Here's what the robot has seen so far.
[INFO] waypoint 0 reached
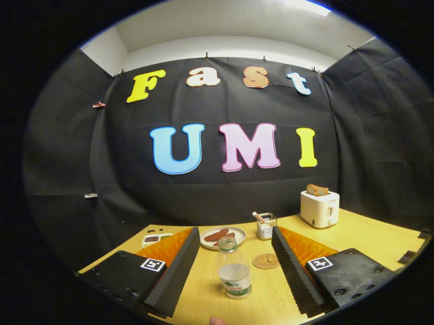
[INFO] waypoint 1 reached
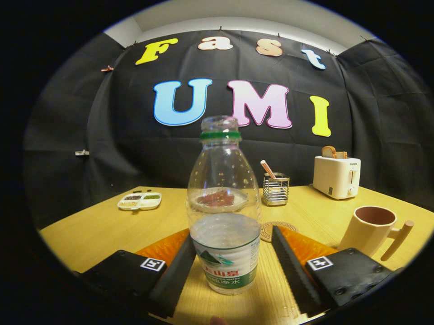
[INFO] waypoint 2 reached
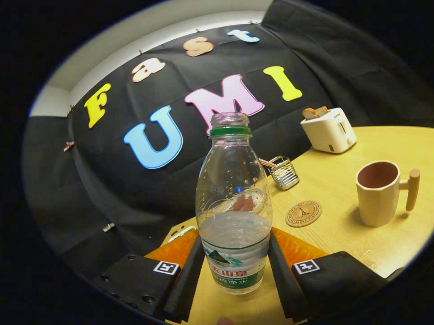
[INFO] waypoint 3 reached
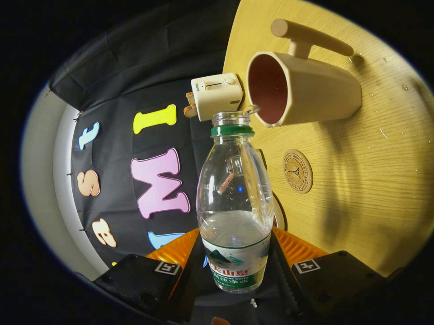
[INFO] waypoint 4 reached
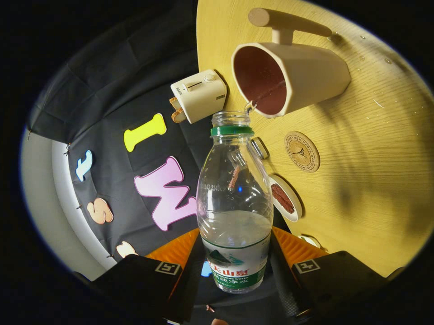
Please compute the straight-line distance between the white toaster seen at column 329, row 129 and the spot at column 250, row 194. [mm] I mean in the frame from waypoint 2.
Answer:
496
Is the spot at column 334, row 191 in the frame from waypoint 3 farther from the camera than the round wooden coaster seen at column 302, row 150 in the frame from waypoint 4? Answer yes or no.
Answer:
No.
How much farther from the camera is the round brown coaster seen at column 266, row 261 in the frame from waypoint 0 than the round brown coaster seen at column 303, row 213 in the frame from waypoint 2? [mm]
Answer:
46
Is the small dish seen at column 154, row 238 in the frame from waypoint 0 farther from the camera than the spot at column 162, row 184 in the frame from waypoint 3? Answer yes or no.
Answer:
No.
